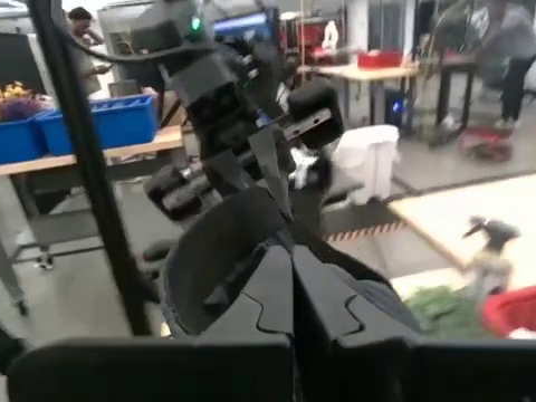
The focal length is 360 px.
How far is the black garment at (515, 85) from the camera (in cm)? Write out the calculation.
Real span ≈ 74.0 cm
Endpoints: (505, 120), (523, 59)
Span in the image = √((523 - 505)² + (120 - 59)²) = 64 px
Depth = focal length × real span / span in the image = 360 × 74.0 / 64 = 416.2 cm
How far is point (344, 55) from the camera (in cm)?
492.9
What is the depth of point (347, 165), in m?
3.208
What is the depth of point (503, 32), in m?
4.465
